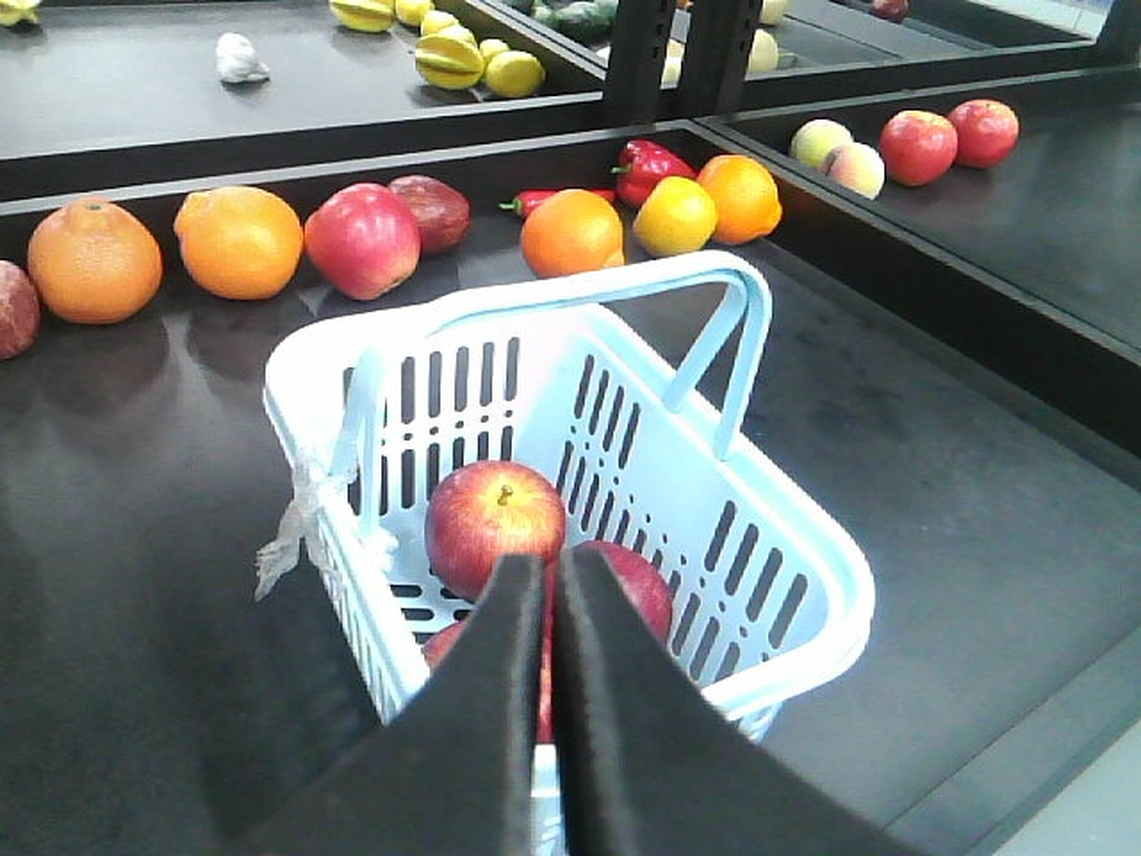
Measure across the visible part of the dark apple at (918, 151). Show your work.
Actual size ≈ 9.8 cm
Edges: (918, 109), (918, 186)
Apparent size = 186 − 109 = 77 px
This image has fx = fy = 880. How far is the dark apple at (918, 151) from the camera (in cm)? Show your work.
Depth = focal length × actual size ÷ apparent size = 880 × 9.8 ÷ 77 = 112.0 cm
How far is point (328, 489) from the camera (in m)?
0.349
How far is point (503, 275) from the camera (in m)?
0.823
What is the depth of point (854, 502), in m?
0.620
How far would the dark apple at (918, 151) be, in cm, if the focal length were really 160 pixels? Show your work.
Depth = focal length × actual size ÷ apparent size = 160 × 9.8 ÷ 77 = 20.4 cm
